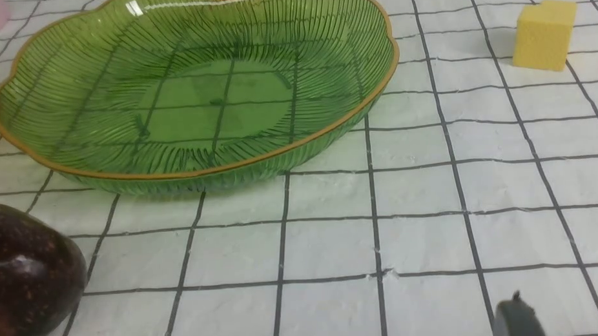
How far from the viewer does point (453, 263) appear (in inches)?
10.72

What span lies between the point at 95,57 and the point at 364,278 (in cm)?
27.7

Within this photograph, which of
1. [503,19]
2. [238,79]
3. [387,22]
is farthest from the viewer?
[503,19]

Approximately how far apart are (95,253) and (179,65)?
0.190 metres

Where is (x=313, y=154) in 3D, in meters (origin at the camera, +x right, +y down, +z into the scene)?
(0.008, -0.007, 0.321)

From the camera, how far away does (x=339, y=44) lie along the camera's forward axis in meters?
0.435

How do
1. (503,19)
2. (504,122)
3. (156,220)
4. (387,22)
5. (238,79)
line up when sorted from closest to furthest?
(156,220), (504,122), (387,22), (238,79), (503,19)

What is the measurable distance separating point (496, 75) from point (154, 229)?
0.807 ft

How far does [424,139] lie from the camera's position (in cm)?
35.0

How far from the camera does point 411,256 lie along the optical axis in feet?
0.917

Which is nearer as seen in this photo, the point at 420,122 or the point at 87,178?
the point at 87,178

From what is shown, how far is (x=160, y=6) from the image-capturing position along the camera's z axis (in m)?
0.469

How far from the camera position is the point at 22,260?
0.807 feet

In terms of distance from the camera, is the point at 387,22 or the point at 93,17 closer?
the point at 387,22

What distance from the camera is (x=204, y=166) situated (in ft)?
1.158

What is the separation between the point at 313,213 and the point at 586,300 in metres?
0.140

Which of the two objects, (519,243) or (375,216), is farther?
(375,216)

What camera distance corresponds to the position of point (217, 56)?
1.508 ft

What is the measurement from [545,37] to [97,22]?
315 millimetres

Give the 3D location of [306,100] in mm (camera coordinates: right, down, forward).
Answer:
(5, -45, 397)

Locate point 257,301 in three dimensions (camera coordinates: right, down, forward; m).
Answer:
(-0.019, 0.062, 0.270)

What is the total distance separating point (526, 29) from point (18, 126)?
0.323 metres

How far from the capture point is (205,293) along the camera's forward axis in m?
0.279
